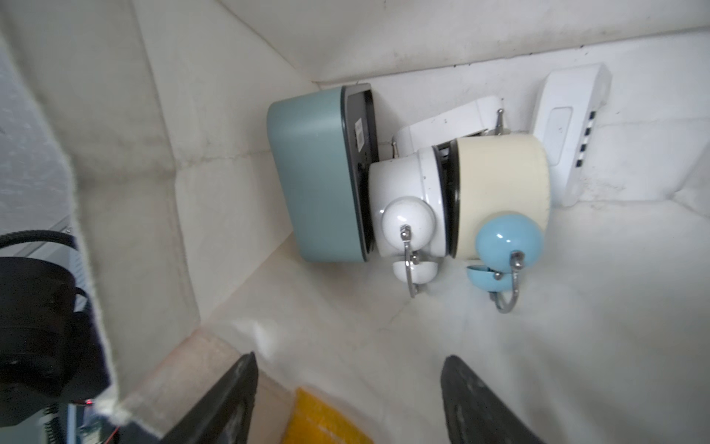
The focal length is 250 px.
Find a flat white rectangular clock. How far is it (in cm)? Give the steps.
Position in the image: (568, 130)
Edge pixels: (533, 121), (590, 137)
Size in the image = √((590 - 533)² + (137 - 121)²) = 59 px
Physical size ≈ 4.0 cm
Depth = focal length · physical size / size in the image = 250 · 4.0 / 59 = 16.9 cm
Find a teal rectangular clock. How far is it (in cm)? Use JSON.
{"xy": [307, 172], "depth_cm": 13.6}
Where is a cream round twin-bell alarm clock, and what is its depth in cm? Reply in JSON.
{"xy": [500, 180], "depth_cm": 14.7}
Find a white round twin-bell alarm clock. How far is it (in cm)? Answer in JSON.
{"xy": [403, 176], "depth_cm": 17.5}
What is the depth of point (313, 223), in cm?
14.8
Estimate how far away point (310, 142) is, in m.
0.129
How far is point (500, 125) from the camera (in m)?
0.183
